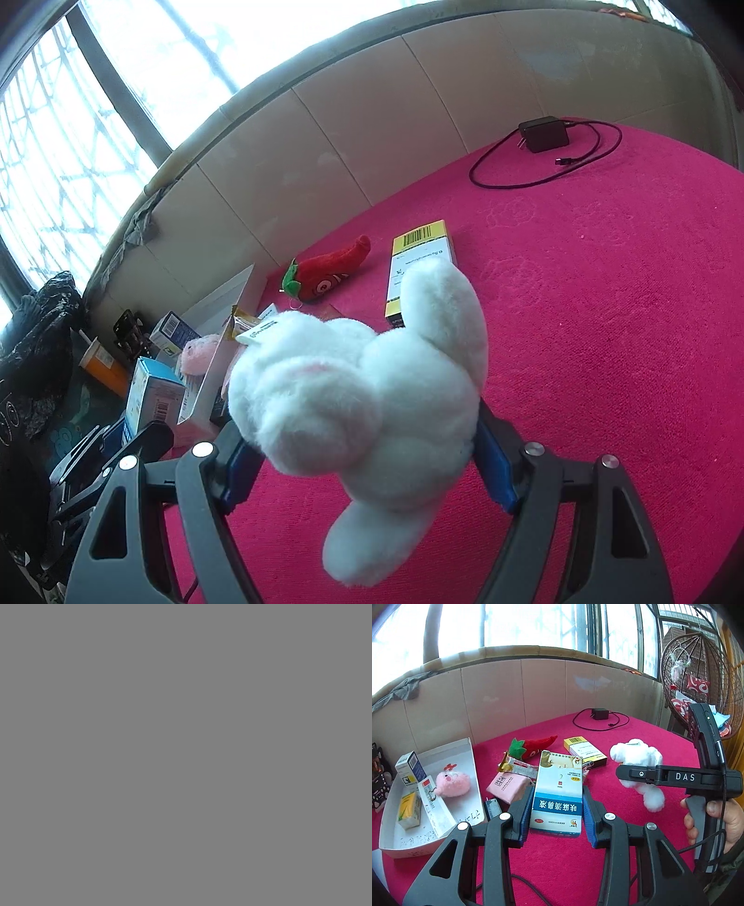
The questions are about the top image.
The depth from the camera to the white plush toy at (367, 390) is 0.073 metres.
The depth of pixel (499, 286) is 0.200 metres.
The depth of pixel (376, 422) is 0.073 metres.
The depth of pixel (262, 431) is 0.062 metres.
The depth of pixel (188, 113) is 0.429 metres.
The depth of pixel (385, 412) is 0.075 metres.
